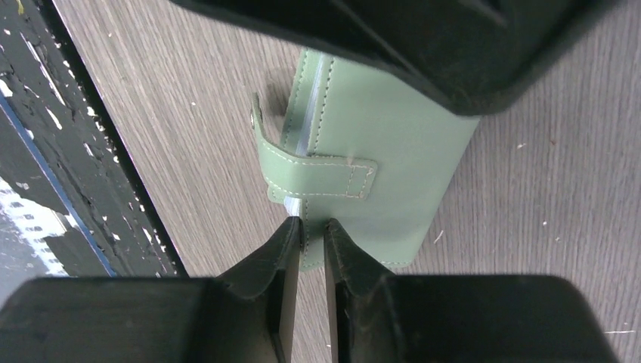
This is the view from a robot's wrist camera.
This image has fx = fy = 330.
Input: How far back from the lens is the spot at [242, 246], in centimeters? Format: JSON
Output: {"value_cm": 21.4}
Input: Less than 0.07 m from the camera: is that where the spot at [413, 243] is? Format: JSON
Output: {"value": false}
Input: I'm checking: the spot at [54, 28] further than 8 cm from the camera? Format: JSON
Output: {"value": true}
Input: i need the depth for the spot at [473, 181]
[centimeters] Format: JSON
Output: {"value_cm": 15.9}
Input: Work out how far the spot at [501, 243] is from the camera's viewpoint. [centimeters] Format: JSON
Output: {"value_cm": 17.2}
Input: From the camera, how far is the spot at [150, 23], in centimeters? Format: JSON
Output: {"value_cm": 15.9}
